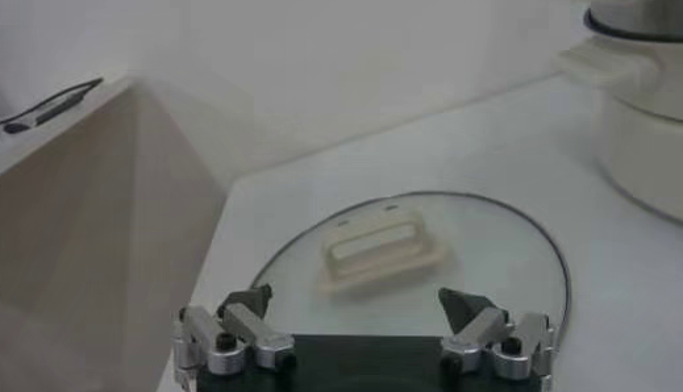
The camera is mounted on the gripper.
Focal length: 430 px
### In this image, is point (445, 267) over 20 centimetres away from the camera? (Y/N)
Y.

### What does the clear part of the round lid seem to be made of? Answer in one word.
Glass

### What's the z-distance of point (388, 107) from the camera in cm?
~64.6 centimetres.

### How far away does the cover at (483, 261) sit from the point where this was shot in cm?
~36.6 centimetres.

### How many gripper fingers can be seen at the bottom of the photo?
Two

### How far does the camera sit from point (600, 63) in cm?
~30.6 centimetres.

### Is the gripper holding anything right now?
No, nothing

